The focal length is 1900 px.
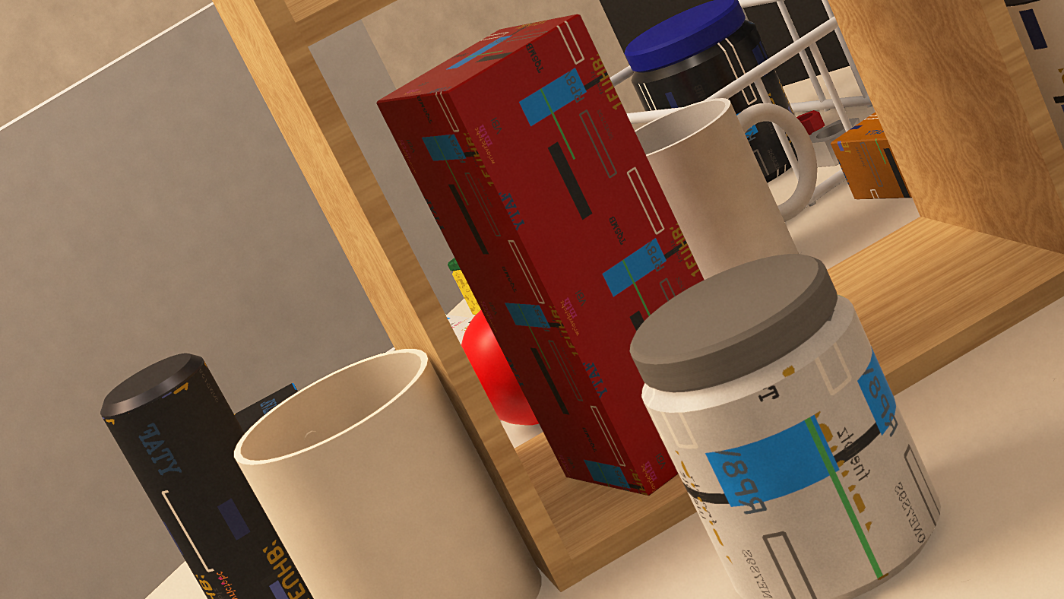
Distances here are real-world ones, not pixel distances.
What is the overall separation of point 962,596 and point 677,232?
0.231 meters

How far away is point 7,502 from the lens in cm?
123.0

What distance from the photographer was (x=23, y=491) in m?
1.241

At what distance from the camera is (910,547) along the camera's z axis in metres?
0.679

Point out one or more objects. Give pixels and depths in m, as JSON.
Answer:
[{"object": "jar", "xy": [785, 432], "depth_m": 0.657}]

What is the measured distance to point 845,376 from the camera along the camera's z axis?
2.175 ft

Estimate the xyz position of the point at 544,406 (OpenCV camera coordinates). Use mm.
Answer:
(6, 48, 855)

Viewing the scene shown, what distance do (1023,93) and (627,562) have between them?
0.263 meters

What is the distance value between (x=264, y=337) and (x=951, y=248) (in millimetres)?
656

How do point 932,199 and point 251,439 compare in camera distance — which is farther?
point 932,199

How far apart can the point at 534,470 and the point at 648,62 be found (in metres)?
0.372

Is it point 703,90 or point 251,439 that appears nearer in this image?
point 251,439

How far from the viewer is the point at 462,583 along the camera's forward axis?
774 millimetres

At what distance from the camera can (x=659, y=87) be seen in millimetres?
1190

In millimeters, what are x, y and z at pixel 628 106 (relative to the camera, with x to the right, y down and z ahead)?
(240, -482, 4728)

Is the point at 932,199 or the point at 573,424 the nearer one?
the point at 573,424

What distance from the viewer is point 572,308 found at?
79.7 centimetres

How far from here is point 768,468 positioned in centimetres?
66.2
